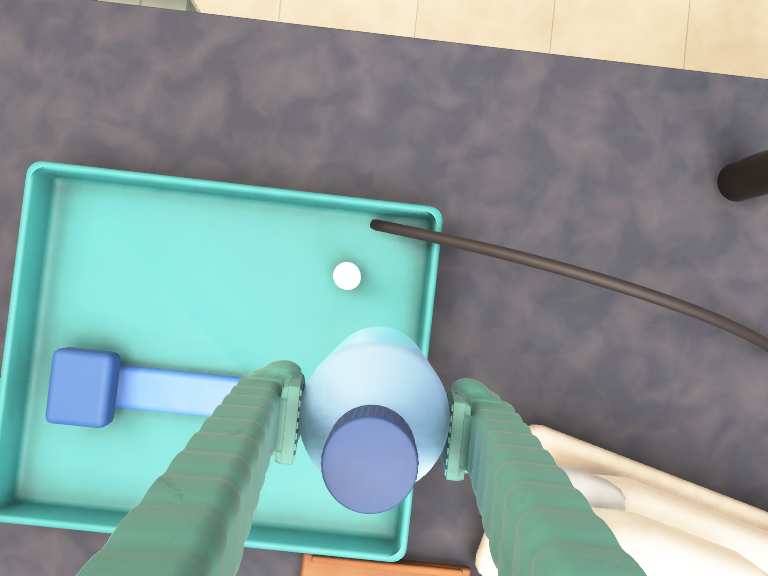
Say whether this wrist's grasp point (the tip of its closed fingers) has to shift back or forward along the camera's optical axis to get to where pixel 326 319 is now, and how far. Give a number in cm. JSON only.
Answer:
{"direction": "forward", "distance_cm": 29.9}

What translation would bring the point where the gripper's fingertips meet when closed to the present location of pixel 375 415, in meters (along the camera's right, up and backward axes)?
(0.003, 0.024, 0.102)

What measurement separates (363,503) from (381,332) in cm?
15.9

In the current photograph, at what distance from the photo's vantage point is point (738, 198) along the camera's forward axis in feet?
1.957

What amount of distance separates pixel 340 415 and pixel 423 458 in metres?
0.045

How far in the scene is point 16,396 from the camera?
1.854ft

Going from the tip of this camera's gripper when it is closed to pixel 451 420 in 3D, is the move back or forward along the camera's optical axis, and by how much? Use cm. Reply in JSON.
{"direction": "back", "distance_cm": 3.2}

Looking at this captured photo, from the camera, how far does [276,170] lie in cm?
60.2

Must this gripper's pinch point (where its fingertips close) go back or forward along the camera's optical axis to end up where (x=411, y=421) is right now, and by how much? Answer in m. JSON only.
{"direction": "back", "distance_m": 0.067}

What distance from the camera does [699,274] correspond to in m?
0.611

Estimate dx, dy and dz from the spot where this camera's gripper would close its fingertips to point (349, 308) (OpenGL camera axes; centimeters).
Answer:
(-3.1, 4.7, -30.0)

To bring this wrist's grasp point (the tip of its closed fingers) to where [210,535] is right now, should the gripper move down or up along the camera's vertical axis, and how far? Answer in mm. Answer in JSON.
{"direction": "up", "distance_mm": 18}

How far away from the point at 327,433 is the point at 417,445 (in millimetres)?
38

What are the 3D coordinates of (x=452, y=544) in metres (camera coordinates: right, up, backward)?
(0.074, -0.277, -0.599)

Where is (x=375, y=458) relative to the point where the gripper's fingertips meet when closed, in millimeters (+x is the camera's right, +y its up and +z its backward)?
(3, 10, 104)

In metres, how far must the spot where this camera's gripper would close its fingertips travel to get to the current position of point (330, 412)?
0.066

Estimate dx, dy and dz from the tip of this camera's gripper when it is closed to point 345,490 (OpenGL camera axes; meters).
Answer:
(-0.007, -0.001, 0.105)

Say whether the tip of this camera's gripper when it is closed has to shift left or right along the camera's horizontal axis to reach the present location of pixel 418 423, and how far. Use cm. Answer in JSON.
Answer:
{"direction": "right", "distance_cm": 2.0}

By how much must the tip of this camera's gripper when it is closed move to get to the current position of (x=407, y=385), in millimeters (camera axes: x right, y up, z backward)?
(16, 26, 53)

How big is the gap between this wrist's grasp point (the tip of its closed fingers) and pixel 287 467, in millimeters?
334
